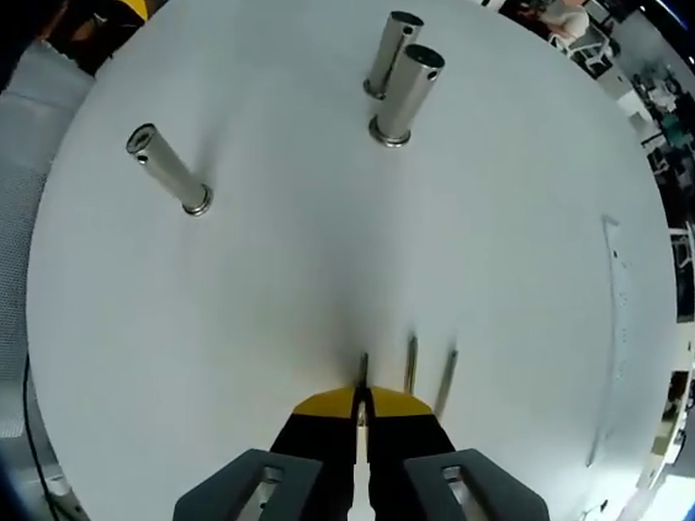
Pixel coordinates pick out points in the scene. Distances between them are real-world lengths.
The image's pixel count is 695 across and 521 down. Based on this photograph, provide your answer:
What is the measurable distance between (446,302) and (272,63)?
0.672ft

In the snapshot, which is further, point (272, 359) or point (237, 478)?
point (272, 359)

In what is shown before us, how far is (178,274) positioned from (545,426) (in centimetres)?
27.0

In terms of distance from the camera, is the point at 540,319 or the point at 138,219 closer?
the point at 138,219

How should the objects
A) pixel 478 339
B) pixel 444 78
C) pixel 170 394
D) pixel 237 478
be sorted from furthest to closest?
pixel 444 78
pixel 478 339
pixel 170 394
pixel 237 478

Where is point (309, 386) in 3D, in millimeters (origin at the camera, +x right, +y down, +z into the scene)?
(-18, 60, 115)

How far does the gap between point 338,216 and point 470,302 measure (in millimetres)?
87

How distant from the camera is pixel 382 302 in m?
0.13

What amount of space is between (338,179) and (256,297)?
7.5cm

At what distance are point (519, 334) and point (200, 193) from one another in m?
0.20

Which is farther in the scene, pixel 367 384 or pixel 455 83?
pixel 455 83

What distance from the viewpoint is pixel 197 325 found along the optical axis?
11.3 cm

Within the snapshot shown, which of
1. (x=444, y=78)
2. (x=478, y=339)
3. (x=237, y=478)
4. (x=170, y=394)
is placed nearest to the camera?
(x=237, y=478)

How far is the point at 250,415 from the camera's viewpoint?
107 mm

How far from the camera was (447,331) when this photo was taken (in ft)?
0.43

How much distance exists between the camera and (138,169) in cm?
12.3

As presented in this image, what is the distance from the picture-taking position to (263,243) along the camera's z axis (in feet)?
0.41

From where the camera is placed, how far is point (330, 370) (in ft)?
0.39

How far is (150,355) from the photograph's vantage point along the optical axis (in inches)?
4.12

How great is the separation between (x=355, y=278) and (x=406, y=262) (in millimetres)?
28

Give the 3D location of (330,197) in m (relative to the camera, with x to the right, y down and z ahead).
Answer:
(-0.009, -0.033, 0.135)

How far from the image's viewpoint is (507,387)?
12.9cm

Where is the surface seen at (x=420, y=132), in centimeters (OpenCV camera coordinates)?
(4.8, -8.4, 15.3)
